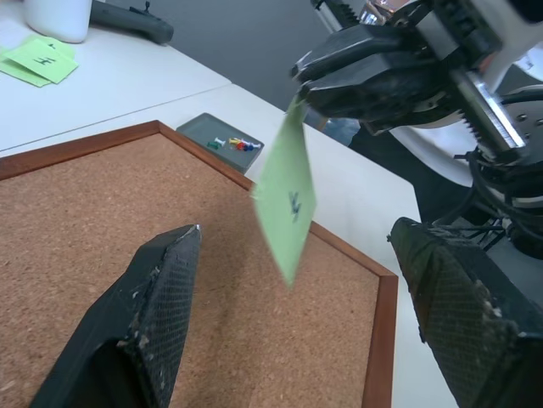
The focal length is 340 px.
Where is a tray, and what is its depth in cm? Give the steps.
Pixel: (201, 129)
Opposite edges: (191, 119), (254, 159)
Apparent size = √((254 - 191)² + (159 - 119)²) = 75 px
True size ≈ 9.5 cm
Depth = focal length · true size / apparent size = 340 · 9.5 / 75 = 43.1 cm
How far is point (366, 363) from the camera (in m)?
0.223
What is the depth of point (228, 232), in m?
0.268
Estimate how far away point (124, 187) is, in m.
0.255
